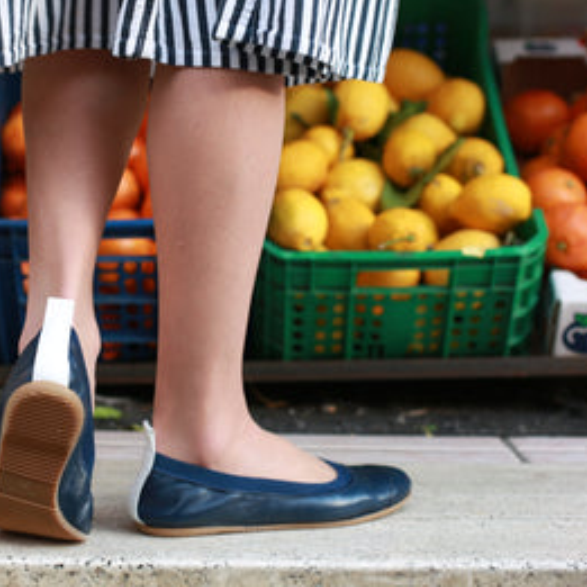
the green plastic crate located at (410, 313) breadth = 30 centimetres
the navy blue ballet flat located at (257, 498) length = 23 centimetres
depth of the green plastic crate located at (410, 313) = 177 centimetres
